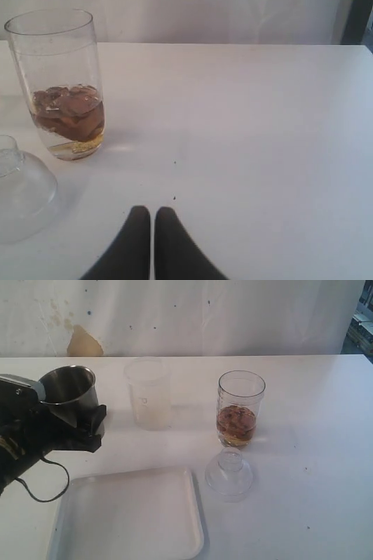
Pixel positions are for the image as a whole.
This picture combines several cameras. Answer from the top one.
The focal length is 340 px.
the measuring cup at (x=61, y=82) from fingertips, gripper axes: 8.4 centimetres left; 1.6 centimetres up; 24.5 centimetres forward.
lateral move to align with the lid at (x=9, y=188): 12.1 centimetres left.
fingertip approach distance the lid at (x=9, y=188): 17.6 centimetres.
